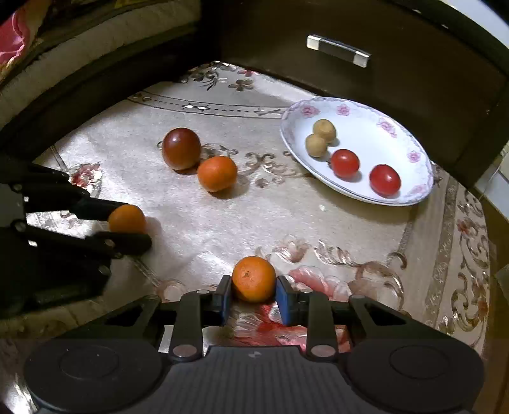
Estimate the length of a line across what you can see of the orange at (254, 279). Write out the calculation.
Real size ≈ 2.7 cm
Endpoints: (254, 256), (254, 302)
Apparent size = 302 - 256 = 46 px
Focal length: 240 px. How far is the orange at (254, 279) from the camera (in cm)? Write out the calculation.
Distance = focal length * real size / apparent size = 240 * 2.7 / 46 = 14.1 cm
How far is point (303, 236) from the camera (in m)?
0.191
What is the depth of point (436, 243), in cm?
19.2
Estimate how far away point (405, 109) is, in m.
0.248
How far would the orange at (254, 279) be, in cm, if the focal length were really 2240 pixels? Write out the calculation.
Distance = focal length * real size / apparent size = 2240 * 2.7 / 46 = 131.5 cm
